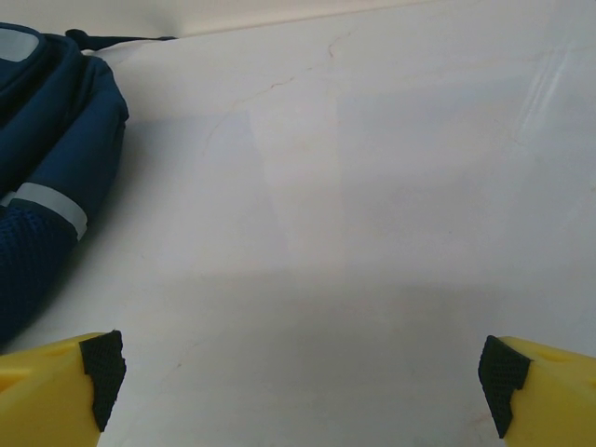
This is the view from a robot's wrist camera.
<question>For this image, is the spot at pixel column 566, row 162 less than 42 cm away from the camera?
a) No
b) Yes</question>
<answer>b</answer>
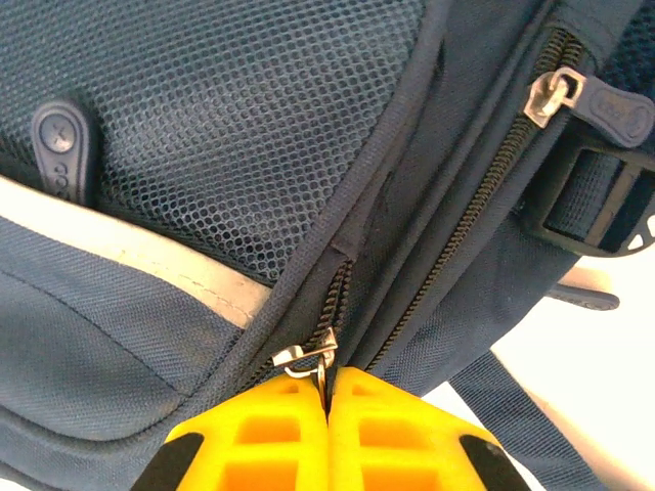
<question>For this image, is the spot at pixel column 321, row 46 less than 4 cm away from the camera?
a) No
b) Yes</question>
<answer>a</answer>
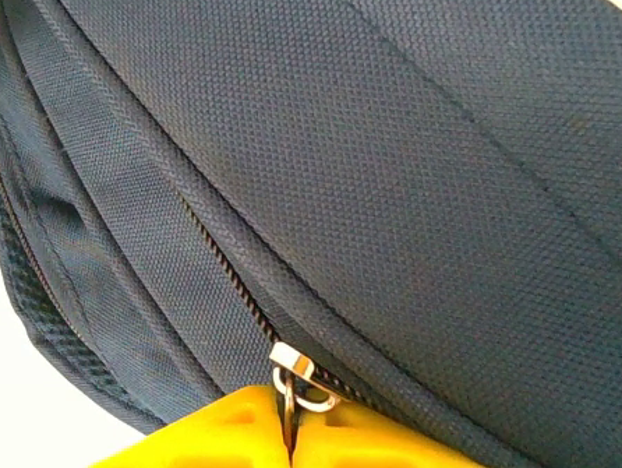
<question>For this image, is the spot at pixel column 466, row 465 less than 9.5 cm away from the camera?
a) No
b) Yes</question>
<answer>b</answer>
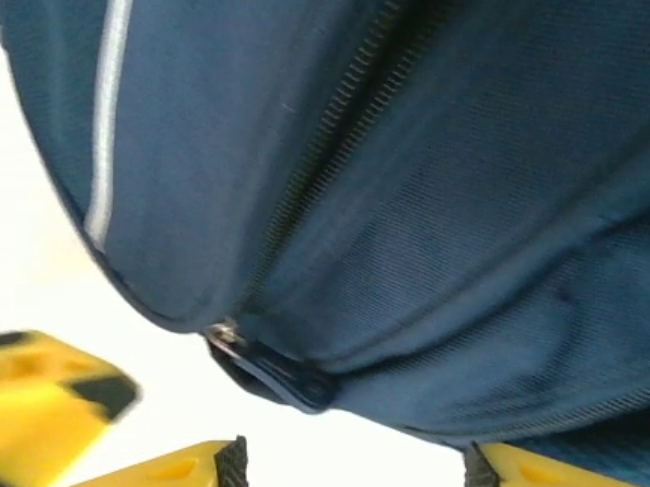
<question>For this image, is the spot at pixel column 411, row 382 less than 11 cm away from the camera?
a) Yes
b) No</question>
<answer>b</answer>
